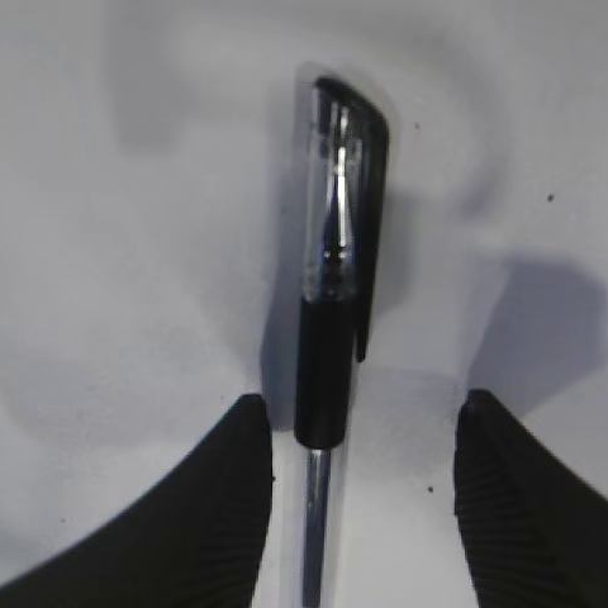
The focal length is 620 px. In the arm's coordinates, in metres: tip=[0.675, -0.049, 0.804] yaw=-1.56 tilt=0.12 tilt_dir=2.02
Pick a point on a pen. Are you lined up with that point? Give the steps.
Pen: pixel (350, 138)
Spot straight below the gripper: (358, 407)
Error right in the picture ≈ -0.001 m
Error up in the picture ≈ 0.052 m
Picture right, in the arm's axes = (cos(yaw), sin(yaw)) = (cos(-1.56), sin(-1.56)) = (0.011, -1.000)
Picture up, in the arm's axes = (-sin(yaw), cos(yaw)) = (1.000, 0.011)
Move = error right * picture right + error up * picture up = -0.001 * (0.011, -1.000) + 0.052 * (1.000, 0.011) = (0.052, 0.002) m
Goal = tip + move = (0.675, -0.049) + (0.052, 0.002) = (0.727, -0.047) m
Length of the move = sqrt(0.052^2 + 0.002^2) = 0.052 m
Lined up (within 0.02 m)? 0.052 >= 0.02, so no
